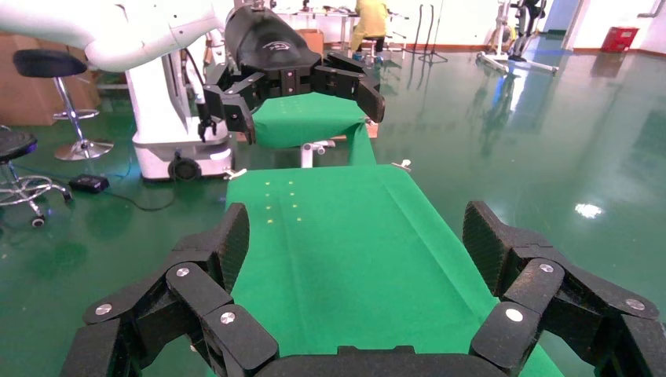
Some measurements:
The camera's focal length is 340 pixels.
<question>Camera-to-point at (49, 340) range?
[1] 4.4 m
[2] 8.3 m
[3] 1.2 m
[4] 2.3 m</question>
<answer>[3] 1.2 m</answer>
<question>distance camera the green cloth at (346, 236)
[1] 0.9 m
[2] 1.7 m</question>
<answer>[1] 0.9 m</answer>
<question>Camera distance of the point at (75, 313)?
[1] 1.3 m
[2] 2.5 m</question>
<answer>[1] 1.3 m</answer>
